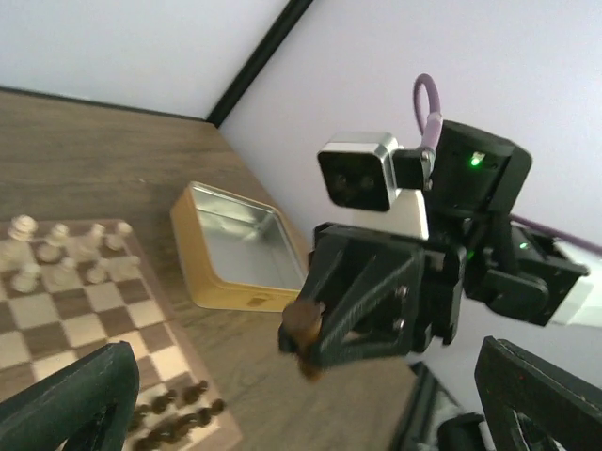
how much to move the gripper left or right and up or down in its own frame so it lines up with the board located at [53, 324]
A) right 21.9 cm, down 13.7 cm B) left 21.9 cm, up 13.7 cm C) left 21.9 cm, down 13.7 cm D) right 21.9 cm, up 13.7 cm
C
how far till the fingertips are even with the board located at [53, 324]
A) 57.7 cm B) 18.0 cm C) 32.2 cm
B
